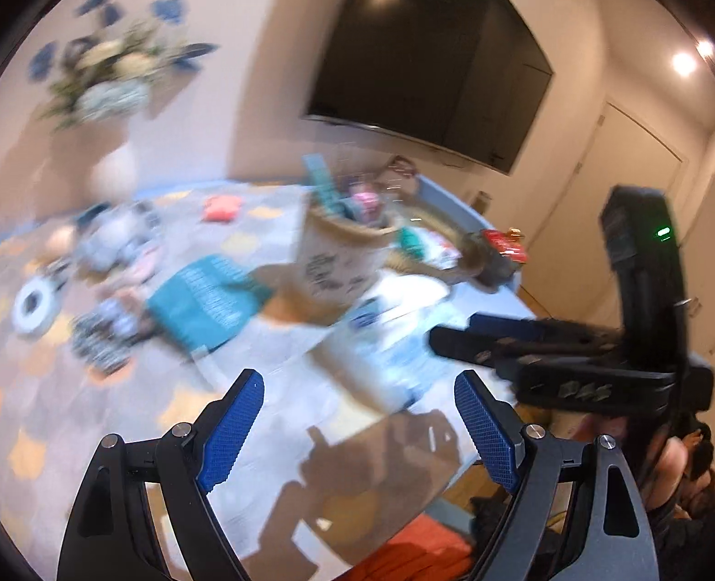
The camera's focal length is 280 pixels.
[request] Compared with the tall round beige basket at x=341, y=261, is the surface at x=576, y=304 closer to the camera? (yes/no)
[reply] no
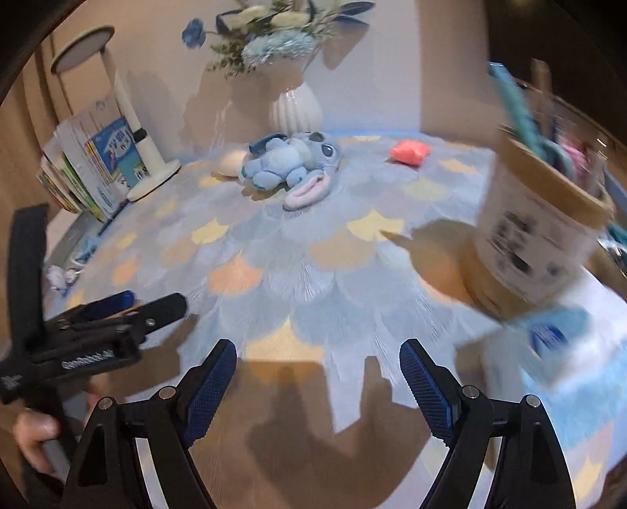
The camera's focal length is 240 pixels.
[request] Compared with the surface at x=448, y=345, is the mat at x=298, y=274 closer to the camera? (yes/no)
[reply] no
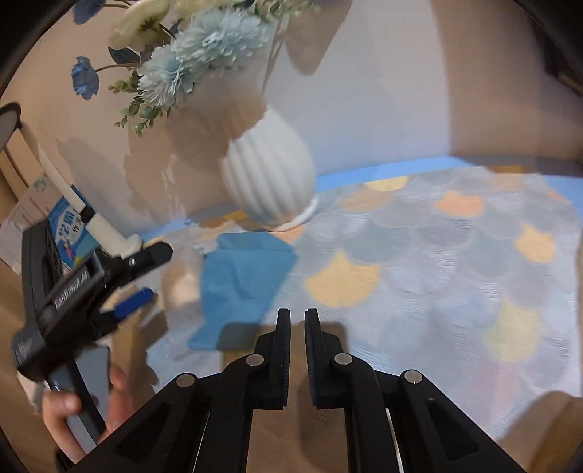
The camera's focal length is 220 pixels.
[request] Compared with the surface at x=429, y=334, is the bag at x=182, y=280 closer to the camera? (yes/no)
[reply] no
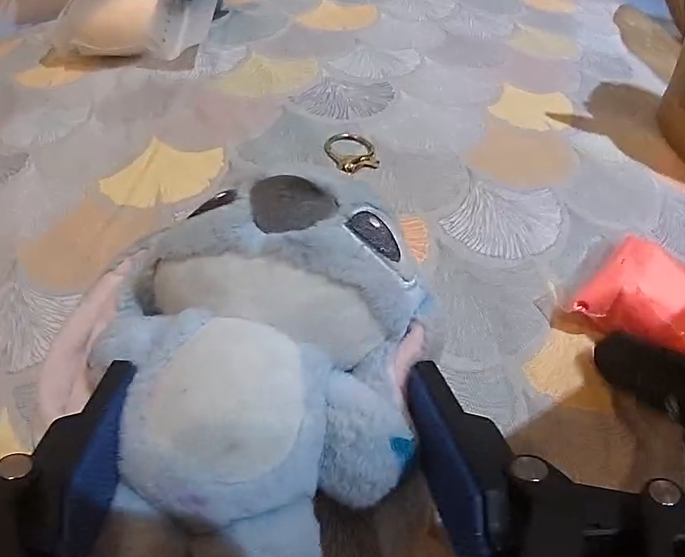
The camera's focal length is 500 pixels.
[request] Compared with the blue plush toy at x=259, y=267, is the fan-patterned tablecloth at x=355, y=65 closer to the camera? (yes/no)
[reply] no
